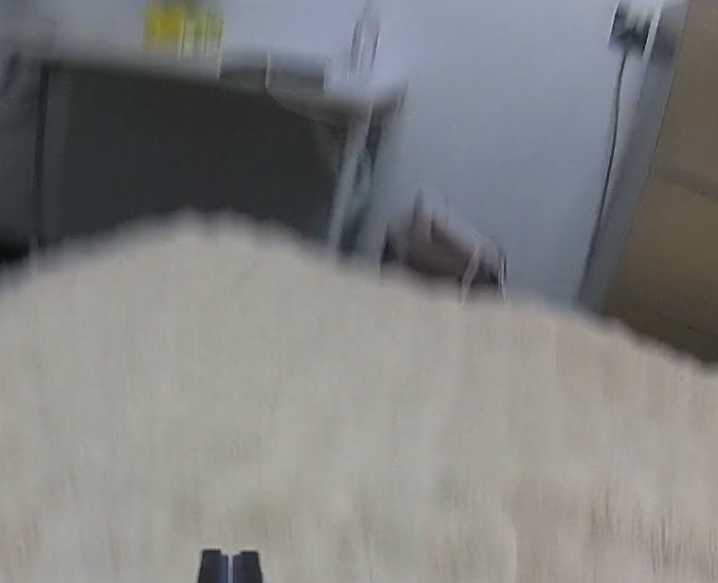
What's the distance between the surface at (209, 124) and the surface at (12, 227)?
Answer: roughly 2.4 ft
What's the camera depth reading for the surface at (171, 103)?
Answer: roughly 5.4 ft
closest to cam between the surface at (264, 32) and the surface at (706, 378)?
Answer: the surface at (706, 378)
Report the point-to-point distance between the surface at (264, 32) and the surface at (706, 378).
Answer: roughly 4.0 ft
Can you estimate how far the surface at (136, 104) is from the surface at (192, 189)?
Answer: roughly 0.9 ft
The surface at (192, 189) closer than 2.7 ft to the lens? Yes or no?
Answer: no
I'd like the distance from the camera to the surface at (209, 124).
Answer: roughly 5.4 ft
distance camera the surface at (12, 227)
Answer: roughly 6.2 ft
